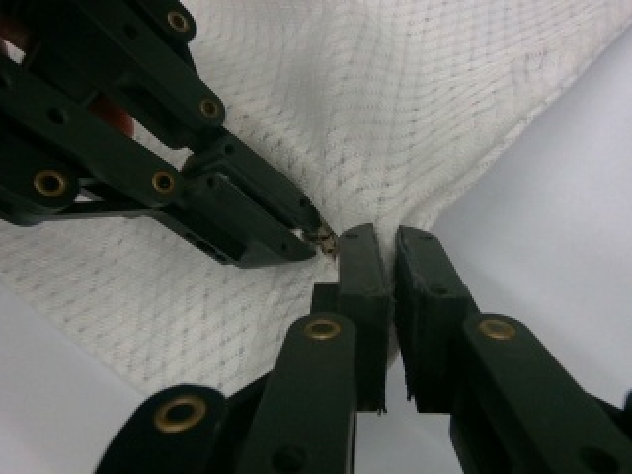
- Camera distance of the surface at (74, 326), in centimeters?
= 16
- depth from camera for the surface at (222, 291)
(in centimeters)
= 15
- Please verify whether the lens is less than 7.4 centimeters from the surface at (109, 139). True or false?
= false
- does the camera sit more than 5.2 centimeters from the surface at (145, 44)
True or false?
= true
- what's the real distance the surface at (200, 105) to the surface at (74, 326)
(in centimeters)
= 10
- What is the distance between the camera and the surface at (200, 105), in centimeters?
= 11
